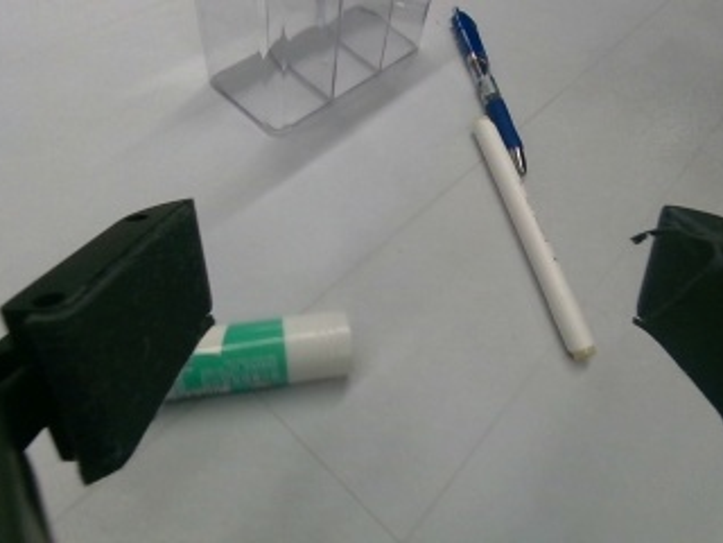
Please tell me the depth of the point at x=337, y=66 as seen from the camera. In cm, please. 26.2 centimeters.
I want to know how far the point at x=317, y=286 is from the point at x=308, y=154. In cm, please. roughly 7.9 centimeters
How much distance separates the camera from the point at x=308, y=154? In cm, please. It's roughly 26.0 centimeters from the lens.
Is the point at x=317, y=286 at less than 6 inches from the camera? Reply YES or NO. NO
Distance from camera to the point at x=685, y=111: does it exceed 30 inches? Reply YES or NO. NO
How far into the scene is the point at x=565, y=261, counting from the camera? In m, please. The point at x=565, y=261 sits about 0.245 meters away.
